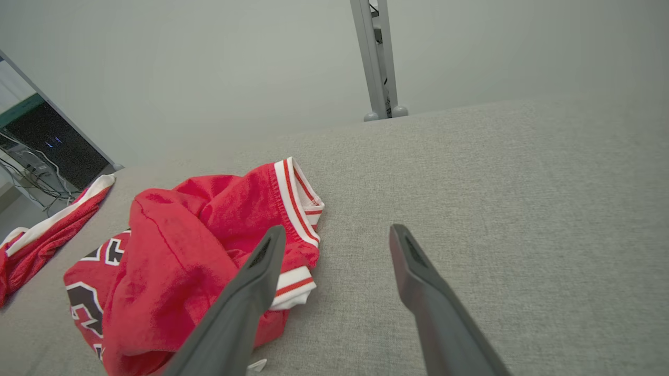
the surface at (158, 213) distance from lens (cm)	17
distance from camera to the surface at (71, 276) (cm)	17
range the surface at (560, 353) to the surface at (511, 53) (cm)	60
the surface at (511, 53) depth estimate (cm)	55
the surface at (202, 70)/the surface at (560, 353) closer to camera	surface at (560, 353)
